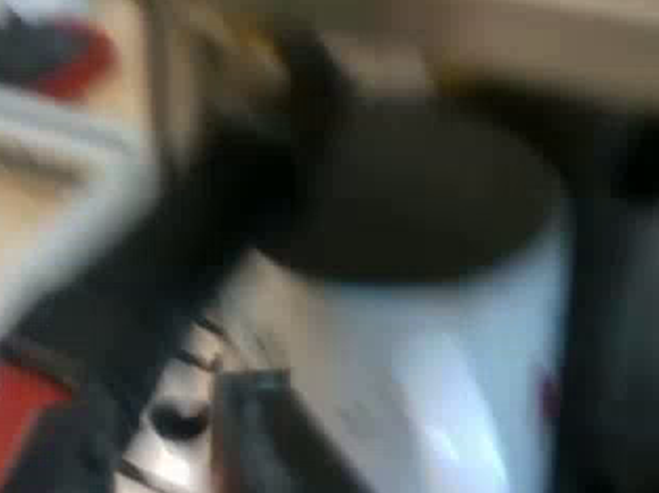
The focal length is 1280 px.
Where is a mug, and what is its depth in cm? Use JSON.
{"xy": [409, 302], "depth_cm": 25.9}
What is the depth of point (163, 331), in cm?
23.0
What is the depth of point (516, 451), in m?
0.28
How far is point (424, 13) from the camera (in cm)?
19.6
